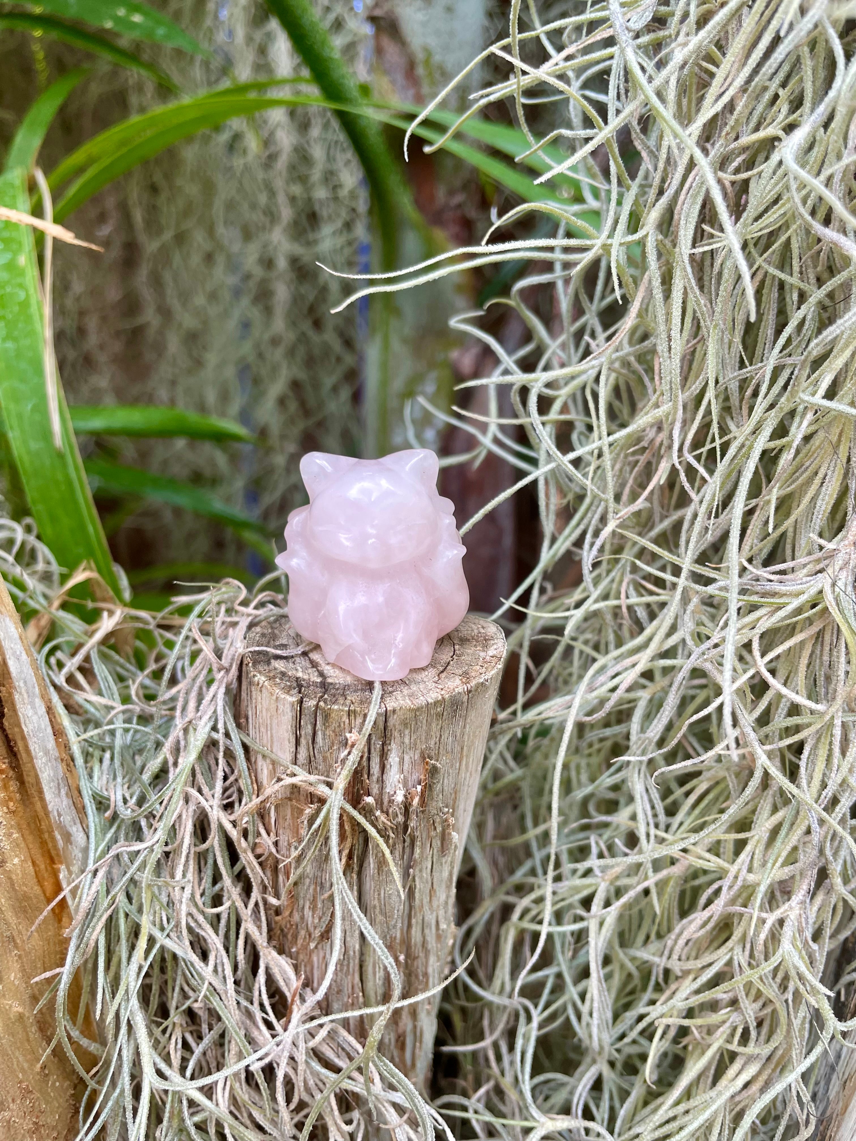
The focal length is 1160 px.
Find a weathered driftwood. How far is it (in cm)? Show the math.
Location: (390, 799)
Opposite edges: (366, 682), (411, 1080)
Apparent size = √((411 - 366)² + (1080 - 682)²) = 401 px
Physical size ≈ 7.7 cm
Depth = focal length · physical size / apparent size = 1160 · 7.7 / 401 = 22.3 cm
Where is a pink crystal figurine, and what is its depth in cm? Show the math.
Location: (374, 561)
Opposite edges: (365, 461), (386, 680)
Apparent size = √((386 - 365)² + (680 - 461)²) = 220 px
Physical size ≈ 4.1 cm
Depth = focal length · physical size / apparent size = 1160 · 4.1 / 220 = 21.6 cm
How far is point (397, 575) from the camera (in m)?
0.220
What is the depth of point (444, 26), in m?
0.299
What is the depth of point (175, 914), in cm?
22.1
